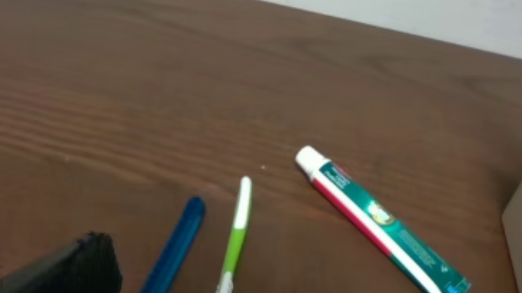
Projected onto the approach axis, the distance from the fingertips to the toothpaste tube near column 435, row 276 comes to 13.6 cm.
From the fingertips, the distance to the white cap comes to 24.6 cm.
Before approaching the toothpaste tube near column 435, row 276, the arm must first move 6.7 cm to the right and 15.7 cm down.
